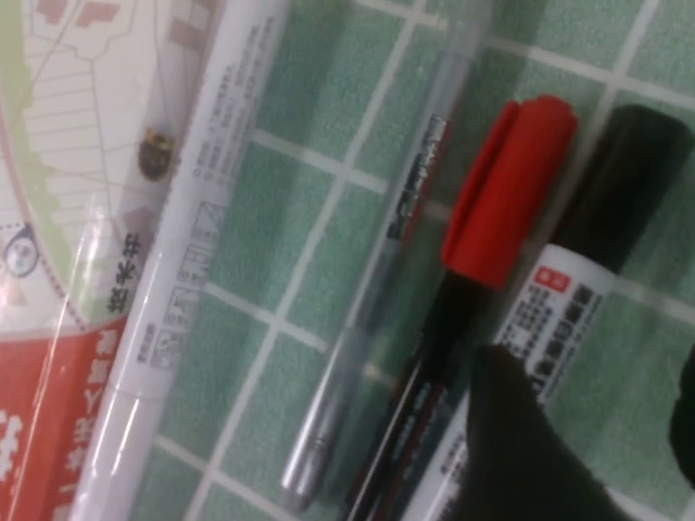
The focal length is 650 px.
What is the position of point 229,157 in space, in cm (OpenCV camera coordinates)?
(-2.5, -2.6, 15.3)

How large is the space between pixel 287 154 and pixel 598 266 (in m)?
0.077

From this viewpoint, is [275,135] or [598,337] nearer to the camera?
[598,337]

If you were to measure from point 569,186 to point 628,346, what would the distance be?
0.118ft

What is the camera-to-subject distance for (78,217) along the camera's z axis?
0.156 m

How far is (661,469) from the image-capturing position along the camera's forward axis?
0.134 metres

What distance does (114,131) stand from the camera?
155 mm

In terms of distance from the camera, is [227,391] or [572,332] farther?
[227,391]

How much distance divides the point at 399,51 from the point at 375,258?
50 mm

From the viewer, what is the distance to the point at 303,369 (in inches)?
6.27

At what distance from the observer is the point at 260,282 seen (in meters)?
0.163

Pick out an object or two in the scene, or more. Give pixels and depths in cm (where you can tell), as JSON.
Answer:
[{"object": "red-capped pen", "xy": [509, 185], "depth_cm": 13.7}, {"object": "thin clear-grey pen", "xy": [378, 271]}]

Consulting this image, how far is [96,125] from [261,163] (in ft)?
0.129

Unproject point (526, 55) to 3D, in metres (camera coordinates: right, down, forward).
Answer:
(0.042, -0.047, 0.147)

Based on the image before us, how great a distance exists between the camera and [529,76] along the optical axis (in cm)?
14.6

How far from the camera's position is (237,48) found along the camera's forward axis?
0.149m

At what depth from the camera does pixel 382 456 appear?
0.141 metres
